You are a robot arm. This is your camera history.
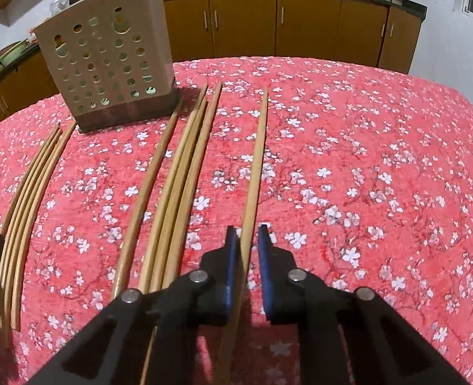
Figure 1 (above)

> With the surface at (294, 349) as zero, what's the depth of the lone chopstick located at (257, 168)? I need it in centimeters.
~7.2 centimetres
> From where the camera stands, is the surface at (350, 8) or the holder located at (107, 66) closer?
The holder located at (107, 66)
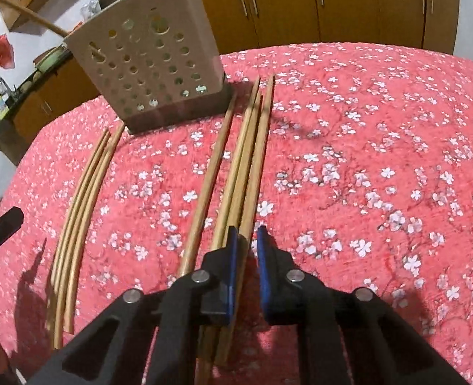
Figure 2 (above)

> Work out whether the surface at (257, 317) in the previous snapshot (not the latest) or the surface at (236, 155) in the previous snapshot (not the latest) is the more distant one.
The surface at (236, 155) in the previous snapshot (not the latest)
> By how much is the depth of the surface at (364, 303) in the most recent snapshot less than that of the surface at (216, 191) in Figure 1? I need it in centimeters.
9.3 centimetres
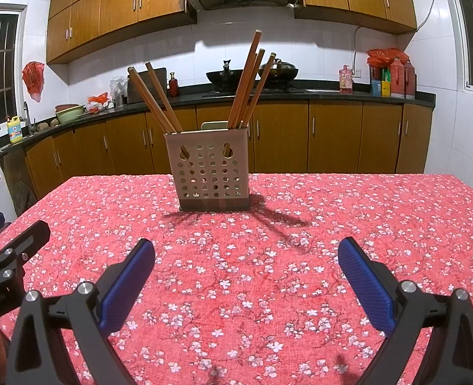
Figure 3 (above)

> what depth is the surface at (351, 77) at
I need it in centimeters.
~161.8 centimetres
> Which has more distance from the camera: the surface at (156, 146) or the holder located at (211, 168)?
The surface at (156, 146)
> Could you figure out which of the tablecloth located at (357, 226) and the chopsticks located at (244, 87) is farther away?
The tablecloth
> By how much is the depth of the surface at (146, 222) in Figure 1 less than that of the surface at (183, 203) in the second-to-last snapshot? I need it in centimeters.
2.2 centimetres
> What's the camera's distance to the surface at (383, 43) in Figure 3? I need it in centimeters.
~147.8 centimetres
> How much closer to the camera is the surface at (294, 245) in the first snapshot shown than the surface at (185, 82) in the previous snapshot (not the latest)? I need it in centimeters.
5.9 centimetres
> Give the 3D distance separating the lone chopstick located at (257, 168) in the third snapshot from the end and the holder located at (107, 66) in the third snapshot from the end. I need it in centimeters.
~17.0 centimetres
